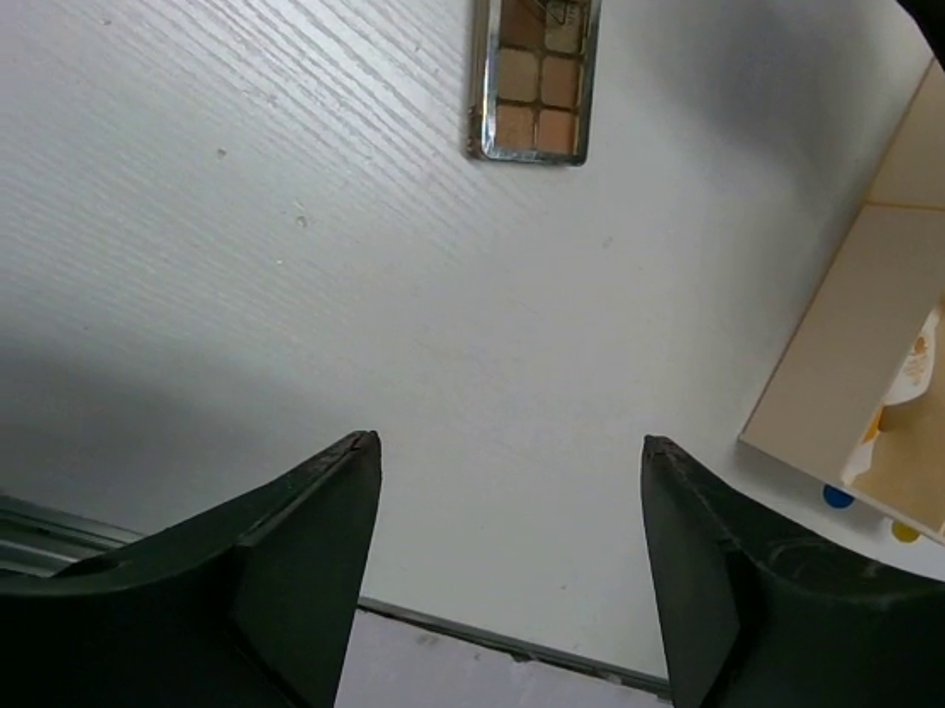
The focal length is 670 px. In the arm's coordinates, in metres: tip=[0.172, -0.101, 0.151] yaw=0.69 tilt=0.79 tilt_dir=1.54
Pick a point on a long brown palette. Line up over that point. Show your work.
Long brown palette: pixel (535, 58)
Spot straight below the gripper: (320, 321)
Offset right in the picture ≈ 0.094 m
Offset up in the picture ≈ 0.099 m
Picture right, in the arm's axes = (cos(yaw), sin(yaw)) = (cos(0.69), sin(0.69)) = (0.771, 0.637)
Picture up, in the arm's axes = (-sin(yaw), cos(yaw)) = (-0.637, 0.771)
Move = offset right · picture right + offset up · picture up = 0.094 · (0.771, 0.637) + 0.099 · (-0.637, 0.771) = (0.009, 0.136) m
Goal = tip + move = (0.172, -0.101) + (0.009, 0.136) = (0.181, 0.035) m
Length of the move = √(0.009² + 0.136²) = 0.136 m
Lined up already (within 0.02 m)? 0.136 ≥ 0.02, so no
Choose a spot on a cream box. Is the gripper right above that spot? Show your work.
Cream box: pixel (852, 342)
Spot straight below the gripper: (320, 321)
Offset right in the picture ≈ 0.285 m
Offset up in the picture ≈ -0.042 m
Picture right, in the arm's axes = (cos(yaw), sin(yaw)) = (cos(0.69), sin(0.69)) = (0.771, 0.637)
Picture up, in the arm's axes = (-sin(yaw), cos(yaw)) = (-0.637, 0.771)
Move = offset right · picture right + offset up · picture up = 0.285 · (0.771, 0.637) + (-0.042) · (-0.637, 0.771) = (0.246, 0.149) m
Goal = tip + move = (0.172, -0.101) + (0.246, 0.149) = (0.418, 0.048) m
Length of the move = √(0.246² + 0.149²) = 0.288 m
Lined up (within 0.02 m)? 0.288 ≥ 0.02, so no
